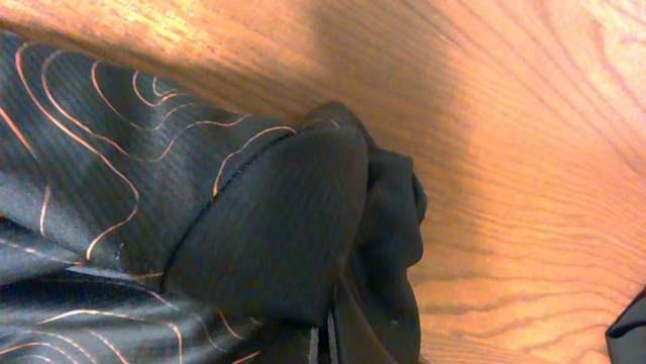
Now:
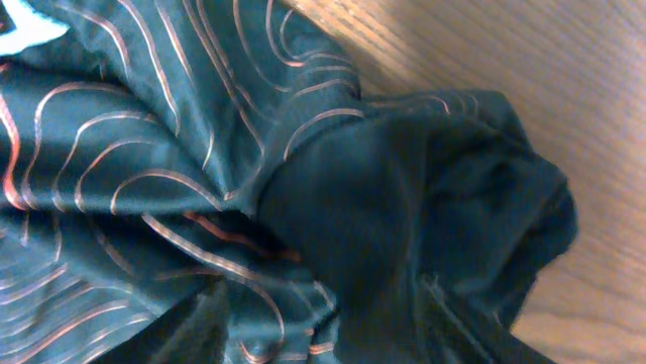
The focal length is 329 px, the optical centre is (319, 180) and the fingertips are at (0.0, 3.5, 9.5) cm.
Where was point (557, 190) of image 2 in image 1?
[412, 182]
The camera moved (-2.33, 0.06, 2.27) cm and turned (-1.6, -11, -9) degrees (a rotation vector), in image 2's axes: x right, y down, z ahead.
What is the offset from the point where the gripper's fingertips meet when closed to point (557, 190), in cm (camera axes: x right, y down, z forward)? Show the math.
Same point in image 1: (412, 182)
Lens distortion: small
Without the rotation = (412, 182) rotated by (1.6, 11, 9) degrees = (484, 193)
Disparity in x = 484 - 557 = -73 px
Pixels from centre = 484 - 319 = 165 px
Depth = (focal length * move right - pixels from centre * move ahead) / disparity = (329 * (-2.33) - 165 * 2.27) / (-73) = (-766.57 - 374.55) / (-73) = -1141.12 / (-73) = 15.6 cm
Right of the camera = (x - centre x) * depth / focal length = (557 - 319) * 15.6 / 329 = 11.3 cm
Down from the camera = (y - centre y) * depth / focal length = (190 - 180) * 15.6 / 329 = 0.5 cm
From the fingertips = (right, down, depth) - fingertips = (11.3, 0.5, 15.6) - (0.0, 3.5, 9.5) = (11.3, -3.0, 6.1) cm
Would the fingertips close on that exact spot? no
